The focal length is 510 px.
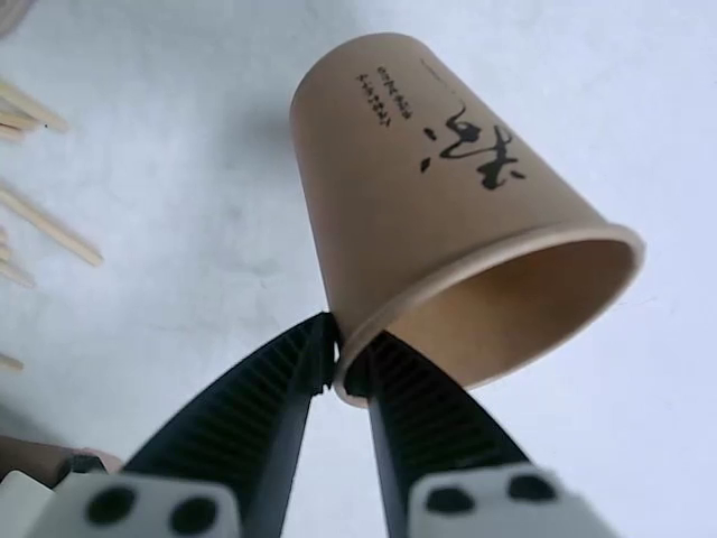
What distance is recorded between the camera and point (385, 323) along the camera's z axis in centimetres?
10.7

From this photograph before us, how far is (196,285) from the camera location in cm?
23.6

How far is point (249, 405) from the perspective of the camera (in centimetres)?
9.9

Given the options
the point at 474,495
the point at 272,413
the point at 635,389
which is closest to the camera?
the point at 474,495

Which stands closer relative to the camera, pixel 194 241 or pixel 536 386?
pixel 194 241

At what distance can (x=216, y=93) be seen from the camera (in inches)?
8.21

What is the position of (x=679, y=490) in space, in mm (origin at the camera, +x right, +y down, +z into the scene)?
(205, 143, 318)

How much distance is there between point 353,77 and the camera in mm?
146

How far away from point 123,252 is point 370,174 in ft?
0.49

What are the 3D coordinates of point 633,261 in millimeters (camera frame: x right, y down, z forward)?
(65, 0, 118)

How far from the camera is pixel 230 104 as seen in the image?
21.1 centimetres

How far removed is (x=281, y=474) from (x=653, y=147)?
0.754 feet

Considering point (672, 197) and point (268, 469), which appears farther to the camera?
point (672, 197)

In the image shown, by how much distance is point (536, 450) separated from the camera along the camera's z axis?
0.30 meters

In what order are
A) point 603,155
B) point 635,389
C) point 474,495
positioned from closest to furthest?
point 474,495, point 603,155, point 635,389

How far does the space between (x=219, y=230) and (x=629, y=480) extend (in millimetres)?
285

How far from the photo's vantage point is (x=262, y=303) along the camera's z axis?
243 mm

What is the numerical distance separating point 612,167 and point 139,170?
0.699 ft

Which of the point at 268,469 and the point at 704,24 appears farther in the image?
the point at 704,24

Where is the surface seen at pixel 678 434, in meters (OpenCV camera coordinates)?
(0.194, 0.103, 0.303)

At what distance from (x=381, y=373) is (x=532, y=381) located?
19.8 cm

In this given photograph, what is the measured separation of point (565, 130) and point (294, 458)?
0.19 m

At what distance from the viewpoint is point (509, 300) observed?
16.2 cm
